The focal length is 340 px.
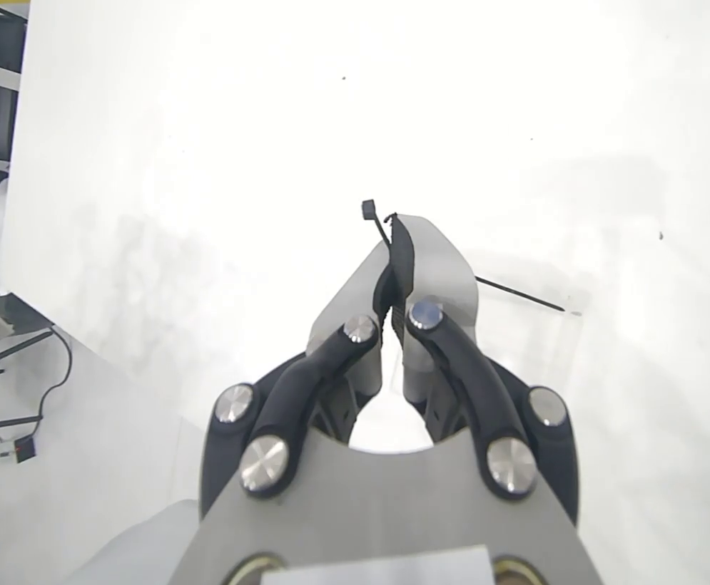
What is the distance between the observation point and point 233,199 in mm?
313

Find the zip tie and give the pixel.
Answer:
(369, 211)

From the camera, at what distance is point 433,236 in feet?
0.35

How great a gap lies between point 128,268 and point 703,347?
519 millimetres

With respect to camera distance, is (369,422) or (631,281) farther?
(369,422)

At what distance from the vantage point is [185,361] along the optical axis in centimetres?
37.5

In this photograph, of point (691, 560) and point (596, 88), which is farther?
point (691, 560)

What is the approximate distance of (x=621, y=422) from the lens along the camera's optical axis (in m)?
0.18

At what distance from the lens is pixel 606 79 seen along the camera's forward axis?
0.15 metres

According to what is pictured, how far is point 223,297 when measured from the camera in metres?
0.34

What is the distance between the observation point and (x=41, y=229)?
1.636 ft

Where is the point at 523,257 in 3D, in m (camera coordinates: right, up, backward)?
(0.111, 0.023, -0.194)

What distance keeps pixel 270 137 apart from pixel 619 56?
0.26 metres

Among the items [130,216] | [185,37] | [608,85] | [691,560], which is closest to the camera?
[608,85]

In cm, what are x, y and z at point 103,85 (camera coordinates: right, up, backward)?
(-29.9, 25.2, -39.3)

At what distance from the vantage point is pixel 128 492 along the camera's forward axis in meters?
1.98

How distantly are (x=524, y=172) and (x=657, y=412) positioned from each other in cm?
15.9

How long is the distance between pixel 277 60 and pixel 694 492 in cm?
41.6
